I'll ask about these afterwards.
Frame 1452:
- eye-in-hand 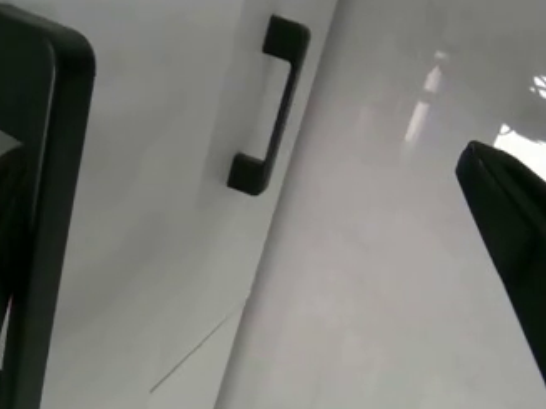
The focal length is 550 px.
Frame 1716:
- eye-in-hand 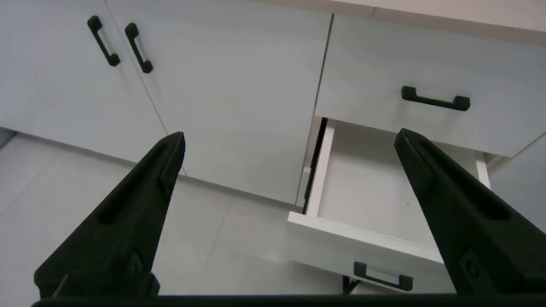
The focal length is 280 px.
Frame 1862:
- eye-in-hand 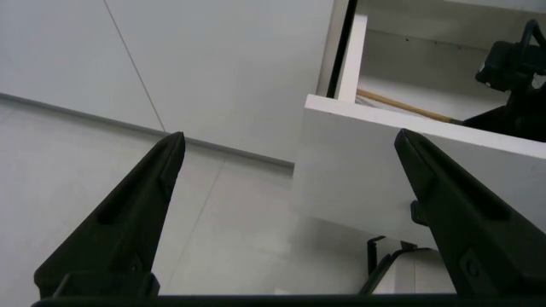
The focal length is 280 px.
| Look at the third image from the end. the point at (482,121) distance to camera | 19 inches |
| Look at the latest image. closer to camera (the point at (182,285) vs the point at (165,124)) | The point at (182,285) |
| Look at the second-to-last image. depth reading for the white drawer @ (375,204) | 25 inches |
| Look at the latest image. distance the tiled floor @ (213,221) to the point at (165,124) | 11 inches |
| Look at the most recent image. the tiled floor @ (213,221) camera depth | 29 inches |
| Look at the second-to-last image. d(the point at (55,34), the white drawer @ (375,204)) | 30 inches |
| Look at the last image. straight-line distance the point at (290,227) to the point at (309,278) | 5 inches |
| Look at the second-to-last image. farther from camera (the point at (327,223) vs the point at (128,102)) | The point at (128,102) |
